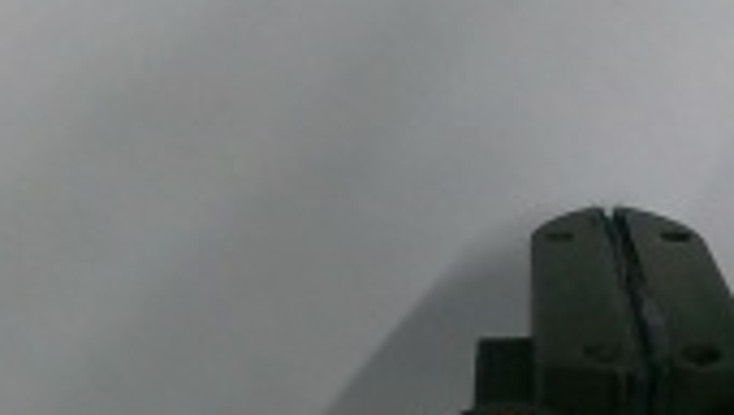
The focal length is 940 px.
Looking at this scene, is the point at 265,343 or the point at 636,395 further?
the point at 265,343

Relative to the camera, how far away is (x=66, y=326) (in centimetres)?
12.1

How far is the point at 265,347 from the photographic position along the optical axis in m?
0.117

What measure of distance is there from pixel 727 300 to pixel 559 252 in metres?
0.020

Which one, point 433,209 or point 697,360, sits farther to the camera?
point 433,209

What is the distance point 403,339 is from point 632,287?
0.036 m

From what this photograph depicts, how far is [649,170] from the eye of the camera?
0.379 ft

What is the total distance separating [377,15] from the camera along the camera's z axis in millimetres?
127

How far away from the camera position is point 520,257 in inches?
4.53

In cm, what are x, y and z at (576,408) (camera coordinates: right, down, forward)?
(1.7, 1.6, 7.4)

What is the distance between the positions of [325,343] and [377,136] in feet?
0.089

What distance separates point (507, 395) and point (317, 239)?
0.150ft

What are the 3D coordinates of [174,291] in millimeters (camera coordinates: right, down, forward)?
(-23, 10, 120)

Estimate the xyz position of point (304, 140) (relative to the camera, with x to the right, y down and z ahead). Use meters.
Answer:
(-0.007, -0.009, 0.123)

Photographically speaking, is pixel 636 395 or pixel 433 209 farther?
pixel 433 209

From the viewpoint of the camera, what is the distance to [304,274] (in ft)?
0.388

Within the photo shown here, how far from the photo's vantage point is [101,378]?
11.8 cm

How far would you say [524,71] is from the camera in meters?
0.122

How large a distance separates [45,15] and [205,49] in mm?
22

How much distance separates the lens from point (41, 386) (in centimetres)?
11.9
